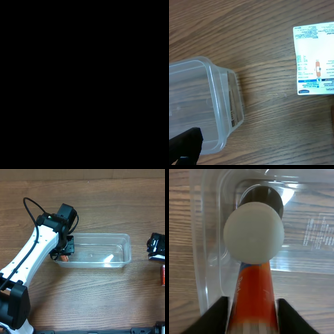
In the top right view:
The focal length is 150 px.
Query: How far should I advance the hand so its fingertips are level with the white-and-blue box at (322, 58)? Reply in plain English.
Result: The remaining forward travel before the fingers are even with the white-and-blue box at (322, 58) is 6 inches.
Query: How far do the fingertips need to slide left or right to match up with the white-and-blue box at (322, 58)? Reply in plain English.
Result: The left-right offset of the white-and-blue box at (322, 58) with respect to the end effector is 3 inches to the right.
